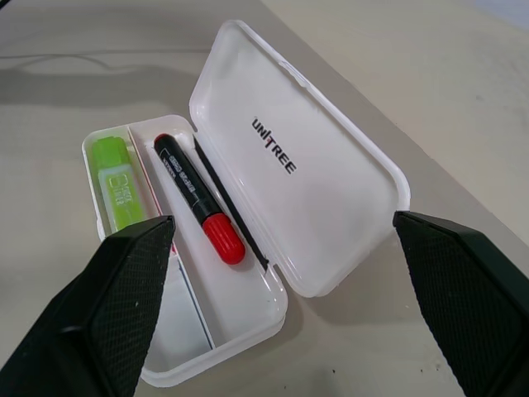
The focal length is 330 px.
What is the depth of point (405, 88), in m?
0.37
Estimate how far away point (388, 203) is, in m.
0.14
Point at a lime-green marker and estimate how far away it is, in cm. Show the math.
Pixel: (124, 203)
Edges: (100, 187), (135, 177)
Size in pixels = √((135 - 100)² + (187 - 177)²) = 36 px
Actual size ≈ 2.4 cm
Depth = focal length · actual size / size in pixels = 330 · 2.4 / 36 = 22.0 cm
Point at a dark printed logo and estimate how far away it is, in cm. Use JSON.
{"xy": [270, 144], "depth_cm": 20.8}
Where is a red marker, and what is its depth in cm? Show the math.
Pixel: (213, 221)
Edges: (189, 205), (209, 192)
Size in pixels = √((209 - 189)² + (205 - 192)²) = 24 px
Actual size ≈ 1.6 cm
Depth = focal length · actual size / size in pixels = 330 · 1.6 / 24 = 22.0 cm
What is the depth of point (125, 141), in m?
0.26
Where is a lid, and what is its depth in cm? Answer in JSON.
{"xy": [316, 193], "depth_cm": 17.7}
